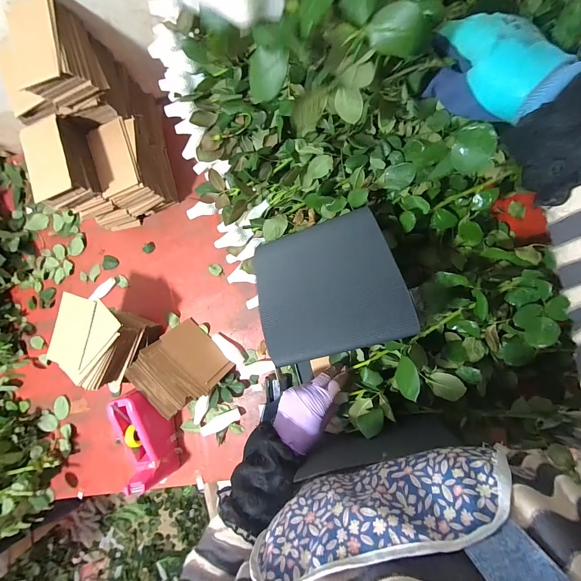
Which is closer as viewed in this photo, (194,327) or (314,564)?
(314,564)

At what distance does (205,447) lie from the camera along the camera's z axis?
24.05 inches

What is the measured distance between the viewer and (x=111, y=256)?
0.680 meters

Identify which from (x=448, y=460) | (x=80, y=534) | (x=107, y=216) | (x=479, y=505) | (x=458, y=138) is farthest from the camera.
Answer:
(x=80, y=534)

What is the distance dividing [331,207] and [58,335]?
586 mm

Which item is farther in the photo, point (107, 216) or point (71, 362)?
point (107, 216)

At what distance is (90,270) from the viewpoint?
0.688m

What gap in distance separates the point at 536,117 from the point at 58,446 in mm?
1024

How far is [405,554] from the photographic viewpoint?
0.676ft

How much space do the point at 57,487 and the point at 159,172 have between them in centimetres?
78.8

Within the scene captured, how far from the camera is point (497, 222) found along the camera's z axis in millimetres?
522

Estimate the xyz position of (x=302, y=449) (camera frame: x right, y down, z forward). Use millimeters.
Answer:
(17, 230, 398)

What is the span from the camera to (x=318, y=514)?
0.888ft

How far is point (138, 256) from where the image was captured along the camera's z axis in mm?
663

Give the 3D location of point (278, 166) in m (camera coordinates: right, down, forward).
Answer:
(-0.024, -0.238, 0.531)

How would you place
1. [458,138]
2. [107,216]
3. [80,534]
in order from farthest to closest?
[80,534] → [107,216] → [458,138]

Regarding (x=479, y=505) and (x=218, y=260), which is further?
(x=218, y=260)

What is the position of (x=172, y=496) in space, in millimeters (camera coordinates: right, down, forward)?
(-598, 1047, 1400)

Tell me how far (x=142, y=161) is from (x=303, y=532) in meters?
0.651

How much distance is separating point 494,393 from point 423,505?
1.177ft

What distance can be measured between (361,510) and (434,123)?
0.556 metres

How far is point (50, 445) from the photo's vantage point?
65.5 cm

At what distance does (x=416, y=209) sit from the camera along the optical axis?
18.08 inches
